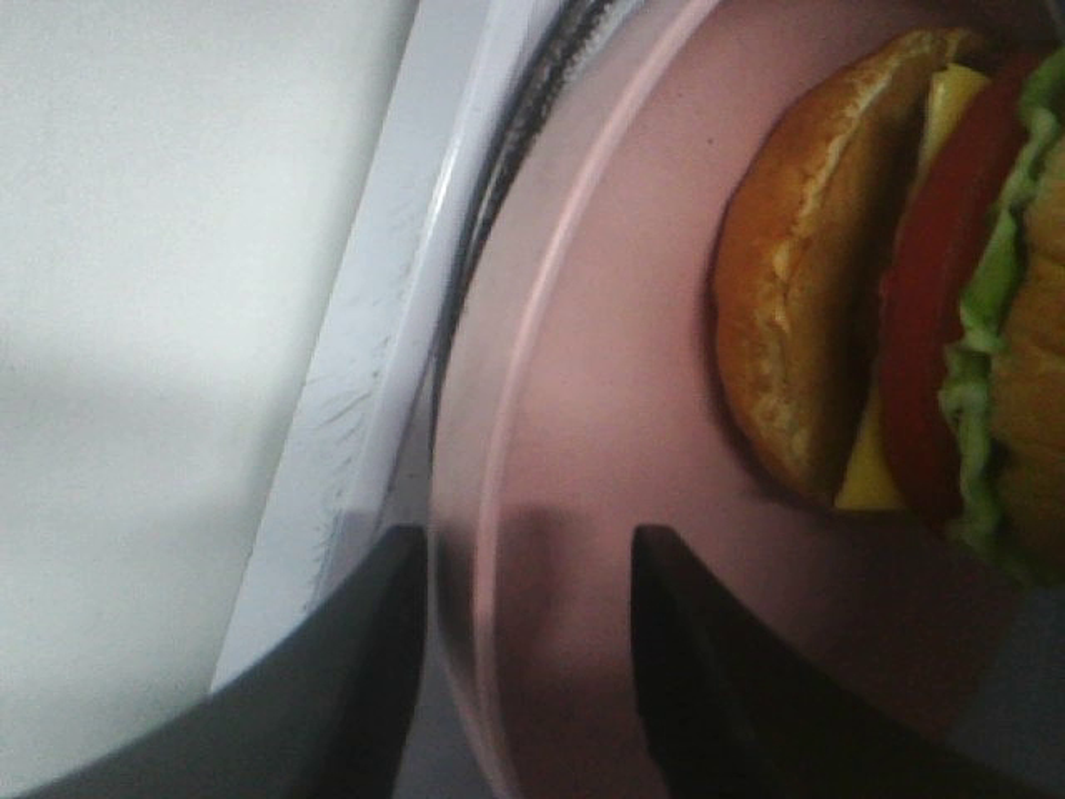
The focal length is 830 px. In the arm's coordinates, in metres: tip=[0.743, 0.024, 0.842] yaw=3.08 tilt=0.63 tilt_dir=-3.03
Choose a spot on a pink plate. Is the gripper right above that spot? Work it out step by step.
Pink plate: at (586, 431)
Where the gripper would land: (416, 501)
Error right in the picture ≈ 0.033 m
Error up in the picture ≈ 0.008 m
Picture right, in the arm's axes = (cos(yaw), sin(yaw)) = (cos(3.08), sin(3.08)) = (-0.998, 0.062)
Picture up, in the arm's axes = (-sin(yaw), cos(yaw)) = (-0.062, -0.998)
Move = error right * picture right + error up * picture up = 0.033 * (-0.998, 0.062) + 0.008 * (-0.062, -0.998) = (-0.033, -0.006) m
Goal = tip + move = (0.743, 0.024) + (-0.033, -0.006) = (0.710, 0.018) m
Distance to move = sqrt((-0.033)^2 + (-0.006)^2) = 0.034 m
Lined up (within 0.02 m)? 0.034 >= 0.02, so no
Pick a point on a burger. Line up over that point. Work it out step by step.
Burger: at (916, 390)
Where the gripper would land: (416, 501)
Error right in the picture ≈ 0.061 m
Error up in the picture ≈ 0.024 m
Picture right, in the arm's axes = (cos(yaw), sin(yaw)) = (cos(3.08), sin(3.08)) = (-0.998, 0.062)
Picture up, in the arm's axes = (-sin(yaw), cos(yaw)) = (-0.062, -0.998)
Move = error right * picture right + error up * picture up = 0.061 * (-0.998, 0.062) + 0.024 * (-0.062, -0.998) = (-0.062, -0.020) m
Goal = tip + move = (0.743, 0.024) + (-0.062, -0.020) = (0.681, 0.004) m
Distance to move = sqrt((-0.062)^2 + (-0.020)^2) = 0.065 m
Lined up before the move (within 0.02 m)? 0.065 >= 0.02, so no
